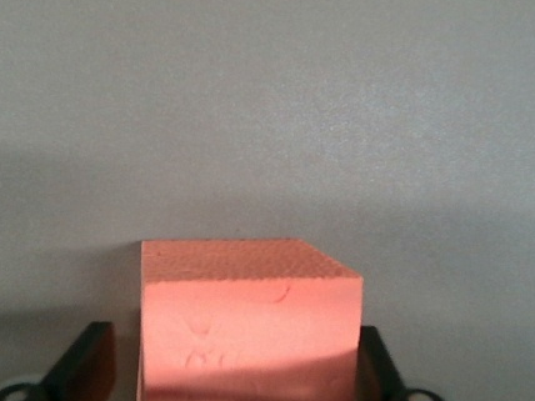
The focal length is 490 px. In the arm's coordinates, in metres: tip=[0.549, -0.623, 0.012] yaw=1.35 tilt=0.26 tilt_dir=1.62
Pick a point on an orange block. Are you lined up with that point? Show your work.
Orange block: pixel (248, 352)
Spot straight below the gripper: (233, 359)
Error right in the image: about -0.004 m
Error up in the image: about 0.019 m
Image right, in the arm's axes = (cos(yaw), sin(yaw)) = (cos(1.35), sin(1.35)) = (0.219, 0.976)
Image up, in the arm's axes = (-sin(yaw), cos(yaw)) = (-0.976, 0.219)
Move = error right * image right + error up * image up = -0.004 * (0.219, 0.976) + 0.019 * (-0.976, 0.219) = (-0.019, 0.000) m
Goal = tip + move = (0.549, -0.623) + (-0.019, 0.000) = (0.530, -0.623) m
Distance to move = sqrt((-0.019)^2 + 0.000^2) = 0.019 m
Lined up (within 0.02 m)? 0.019 < 0.02, so yes
